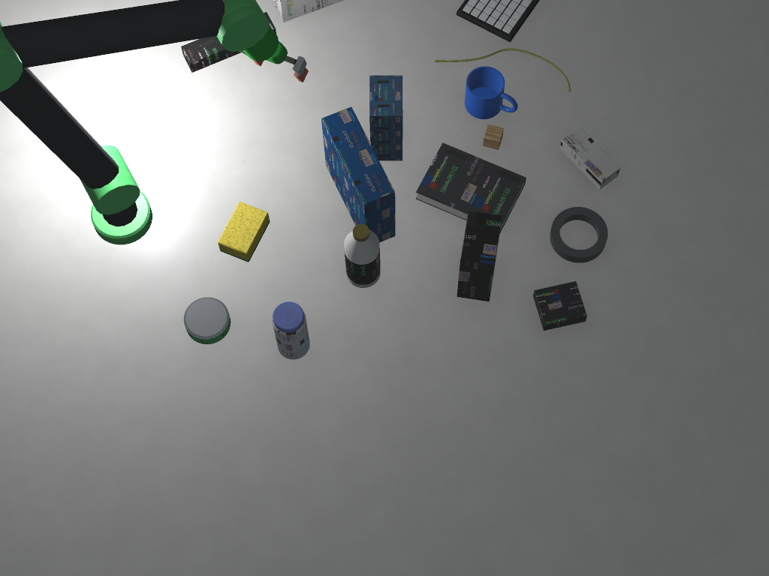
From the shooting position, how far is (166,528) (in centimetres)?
248.4

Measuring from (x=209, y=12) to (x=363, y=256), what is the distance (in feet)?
1.770

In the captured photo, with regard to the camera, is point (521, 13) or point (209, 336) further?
point (521, 13)

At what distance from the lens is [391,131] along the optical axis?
2.675 metres

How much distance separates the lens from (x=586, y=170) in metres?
2.744

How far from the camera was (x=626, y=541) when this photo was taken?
2.466 m

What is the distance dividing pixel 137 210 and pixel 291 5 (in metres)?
0.545

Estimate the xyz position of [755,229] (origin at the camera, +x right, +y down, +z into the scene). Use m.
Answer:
(0.719, -0.113, 2.711)

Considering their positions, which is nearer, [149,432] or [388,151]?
[149,432]

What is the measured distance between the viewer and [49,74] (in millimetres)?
2871

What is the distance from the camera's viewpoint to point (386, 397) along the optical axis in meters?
2.580

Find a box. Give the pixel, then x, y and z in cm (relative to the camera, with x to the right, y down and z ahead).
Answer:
(559,306), at (32.8, 3.4, 262.0)

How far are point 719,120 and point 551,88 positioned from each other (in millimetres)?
341

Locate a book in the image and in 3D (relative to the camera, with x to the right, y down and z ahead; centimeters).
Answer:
(469, 185), at (16.6, -20.0, 272.4)

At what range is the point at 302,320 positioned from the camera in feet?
8.158

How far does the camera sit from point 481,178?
8.959ft

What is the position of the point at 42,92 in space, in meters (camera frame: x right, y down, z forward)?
(-0.547, -0.313, 2.237)

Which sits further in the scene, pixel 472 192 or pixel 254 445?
pixel 472 192

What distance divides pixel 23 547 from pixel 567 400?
1011 mm
